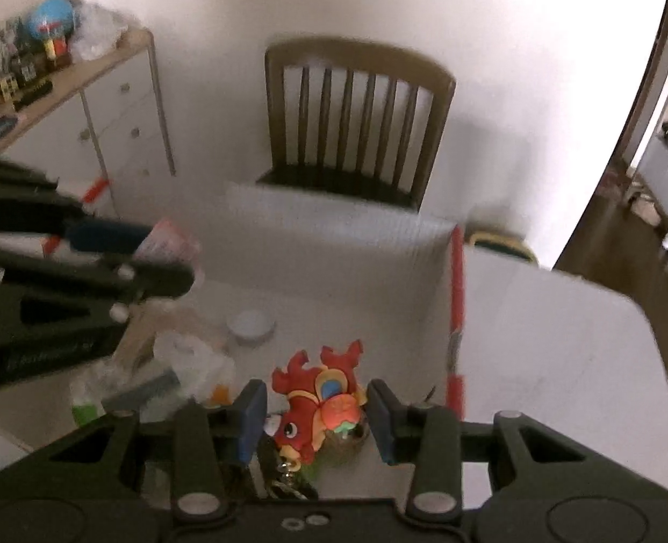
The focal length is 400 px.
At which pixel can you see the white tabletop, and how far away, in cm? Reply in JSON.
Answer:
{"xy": [557, 346], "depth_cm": 29.5}

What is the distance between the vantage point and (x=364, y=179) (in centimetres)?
99.6

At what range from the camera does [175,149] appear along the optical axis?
1050 mm

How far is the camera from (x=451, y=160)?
3.174 ft

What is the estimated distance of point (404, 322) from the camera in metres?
0.30

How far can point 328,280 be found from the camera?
0.31 m

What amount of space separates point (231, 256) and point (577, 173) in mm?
942

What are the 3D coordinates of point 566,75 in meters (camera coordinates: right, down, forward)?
(0.529, -0.457, 0.736)

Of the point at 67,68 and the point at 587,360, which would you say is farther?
the point at 67,68

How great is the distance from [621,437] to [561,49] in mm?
832

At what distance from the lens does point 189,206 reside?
0.29 m

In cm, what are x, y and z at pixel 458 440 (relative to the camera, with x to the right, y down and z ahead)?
(2.7, 3.5, 7.8)

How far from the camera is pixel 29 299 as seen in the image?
95 millimetres

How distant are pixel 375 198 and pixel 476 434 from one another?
891 millimetres

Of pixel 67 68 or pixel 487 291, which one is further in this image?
pixel 67 68

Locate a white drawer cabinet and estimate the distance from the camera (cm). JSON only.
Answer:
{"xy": [110, 110], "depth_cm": 71.5}

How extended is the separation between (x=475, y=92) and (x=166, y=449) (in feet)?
3.11

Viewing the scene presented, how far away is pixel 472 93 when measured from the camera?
0.83 m

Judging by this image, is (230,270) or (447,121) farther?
(447,121)
